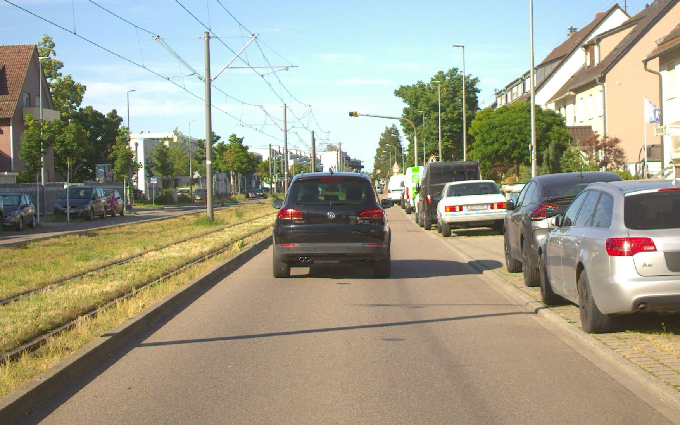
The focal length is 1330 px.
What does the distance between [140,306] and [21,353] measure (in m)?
3.76

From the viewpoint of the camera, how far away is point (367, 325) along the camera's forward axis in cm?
1407

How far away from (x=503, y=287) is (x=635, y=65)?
45.4 metres

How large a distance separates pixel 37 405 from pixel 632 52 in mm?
56268

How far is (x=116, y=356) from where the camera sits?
11397 millimetres

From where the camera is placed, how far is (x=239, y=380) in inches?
406

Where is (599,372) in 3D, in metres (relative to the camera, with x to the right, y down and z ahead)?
(2.10, 1.28, 10.74)

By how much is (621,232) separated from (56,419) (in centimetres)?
593

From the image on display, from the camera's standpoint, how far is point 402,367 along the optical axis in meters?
11.1

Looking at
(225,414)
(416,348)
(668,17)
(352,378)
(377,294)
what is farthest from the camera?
(668,17)

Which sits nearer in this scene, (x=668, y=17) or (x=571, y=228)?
(x=571, y=228)

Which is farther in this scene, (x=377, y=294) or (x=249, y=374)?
(x=377, y=294)

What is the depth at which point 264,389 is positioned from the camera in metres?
9.79

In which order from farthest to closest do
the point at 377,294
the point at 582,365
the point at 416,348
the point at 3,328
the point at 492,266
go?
the point at 492,266, the point at 377,294, the point at 3,328, the point at 416,348, the point at 582,365

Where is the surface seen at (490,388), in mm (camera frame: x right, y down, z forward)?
(1118, 1297, 9872)

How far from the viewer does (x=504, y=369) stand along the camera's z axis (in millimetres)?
10821

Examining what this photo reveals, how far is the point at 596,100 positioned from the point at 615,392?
6202 centimetres

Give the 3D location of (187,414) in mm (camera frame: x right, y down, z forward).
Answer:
(-1012, 1330, 8818)

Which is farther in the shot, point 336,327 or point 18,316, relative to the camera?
point 18,316

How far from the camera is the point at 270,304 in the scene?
53.7 feet

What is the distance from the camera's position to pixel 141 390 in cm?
974

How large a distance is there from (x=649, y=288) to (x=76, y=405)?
5374 millimetres

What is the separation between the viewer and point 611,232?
12714 mm
